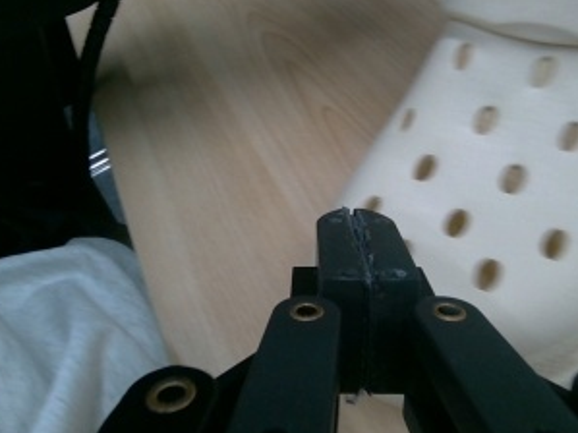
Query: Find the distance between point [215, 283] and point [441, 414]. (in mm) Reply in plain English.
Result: The distance separating point [215, 283] and point [441, 414] is roughly 150 mm.
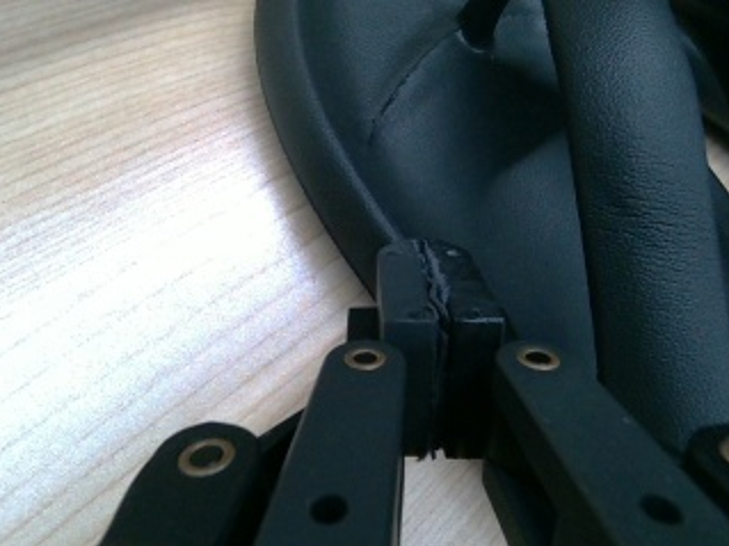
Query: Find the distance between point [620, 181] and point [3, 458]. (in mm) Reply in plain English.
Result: The distance separating point [620, 181] and point [3, 458] is roughly 136 mm.
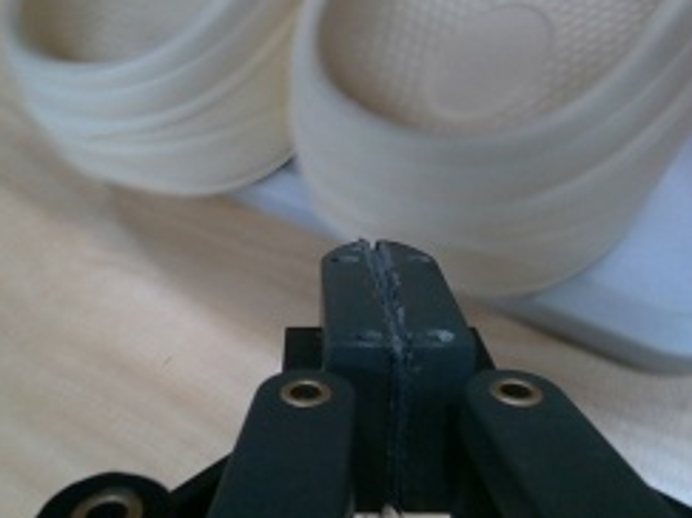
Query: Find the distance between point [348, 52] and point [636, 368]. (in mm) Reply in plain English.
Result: The distance separating point [348, 52] and point [636, 368] is roughly 100 mm.
